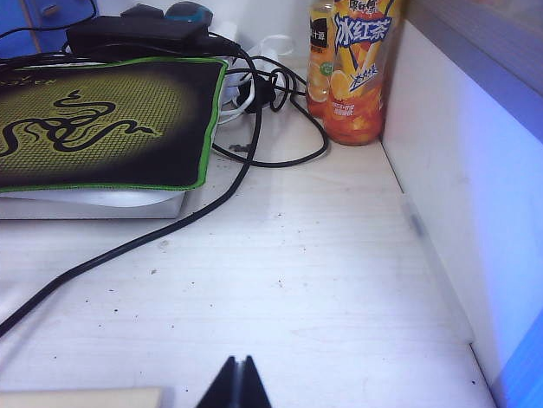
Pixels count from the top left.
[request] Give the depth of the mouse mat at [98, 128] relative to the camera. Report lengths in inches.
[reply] 13
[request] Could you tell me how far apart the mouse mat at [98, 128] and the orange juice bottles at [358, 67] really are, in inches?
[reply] 10
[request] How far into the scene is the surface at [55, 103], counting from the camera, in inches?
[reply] 15
